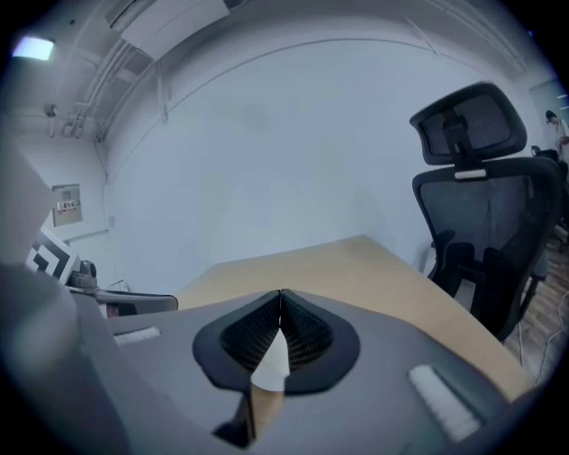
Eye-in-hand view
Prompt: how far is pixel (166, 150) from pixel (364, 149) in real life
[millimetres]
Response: 1427 millimetres

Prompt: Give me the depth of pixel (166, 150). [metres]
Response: 0.815 metres

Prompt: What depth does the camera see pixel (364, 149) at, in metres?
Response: 0.597 metres

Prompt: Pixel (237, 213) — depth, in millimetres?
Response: 788 millimetres

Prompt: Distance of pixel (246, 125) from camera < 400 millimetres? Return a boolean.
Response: False

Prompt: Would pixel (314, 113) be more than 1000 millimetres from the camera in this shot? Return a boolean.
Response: False

